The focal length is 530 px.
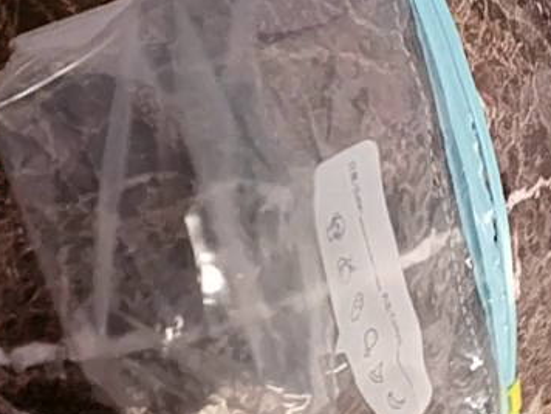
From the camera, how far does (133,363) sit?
0.097 metres

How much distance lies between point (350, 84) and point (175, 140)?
0.163 ft

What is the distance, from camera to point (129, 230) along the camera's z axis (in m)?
0.096

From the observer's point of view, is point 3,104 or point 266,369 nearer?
point 3,104

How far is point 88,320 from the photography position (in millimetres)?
91

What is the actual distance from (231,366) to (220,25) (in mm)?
72

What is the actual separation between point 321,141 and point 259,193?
0.069ft

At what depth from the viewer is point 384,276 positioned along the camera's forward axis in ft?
0.457

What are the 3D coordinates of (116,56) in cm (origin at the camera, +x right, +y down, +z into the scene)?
(-2.9, -2.7, 9.1)

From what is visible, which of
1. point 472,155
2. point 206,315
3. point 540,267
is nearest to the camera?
point 206,315

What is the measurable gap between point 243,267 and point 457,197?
8.2 centimetres

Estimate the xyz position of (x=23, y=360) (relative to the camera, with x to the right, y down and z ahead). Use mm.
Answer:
(-44, 27, 84)

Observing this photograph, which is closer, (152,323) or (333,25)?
(152,323)

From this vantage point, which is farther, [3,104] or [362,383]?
[362,383]

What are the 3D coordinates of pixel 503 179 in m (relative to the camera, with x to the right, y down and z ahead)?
(0.084, -0.010, 0.184)

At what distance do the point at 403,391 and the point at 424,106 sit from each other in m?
0.084

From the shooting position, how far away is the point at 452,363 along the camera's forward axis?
16.6 centimetres

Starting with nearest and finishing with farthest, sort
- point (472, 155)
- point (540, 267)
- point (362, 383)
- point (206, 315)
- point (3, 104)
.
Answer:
point (3, 104) → point (206, 315) → point (362, 383) → point (472, 155) → point (540, 267)

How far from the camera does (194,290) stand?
104mm

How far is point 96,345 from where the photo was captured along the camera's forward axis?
9.2cm

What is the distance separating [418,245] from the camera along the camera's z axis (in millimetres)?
148

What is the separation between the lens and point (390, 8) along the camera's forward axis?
0.137 m
